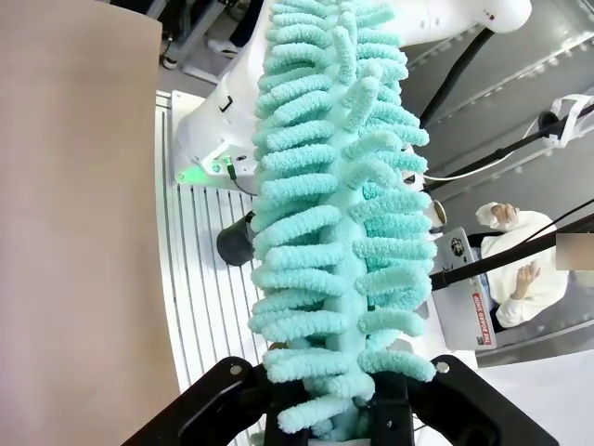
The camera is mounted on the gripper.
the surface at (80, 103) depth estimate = 39.8 centimeters
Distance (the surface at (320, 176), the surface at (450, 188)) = 256.4 centimeters
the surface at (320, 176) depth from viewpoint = 10.7 centimeters
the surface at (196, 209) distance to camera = 66.4 centimeters
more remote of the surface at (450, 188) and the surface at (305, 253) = the surface at (450, 188)
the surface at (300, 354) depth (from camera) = 9.4 centimeters
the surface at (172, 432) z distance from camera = 7.9 centimeters
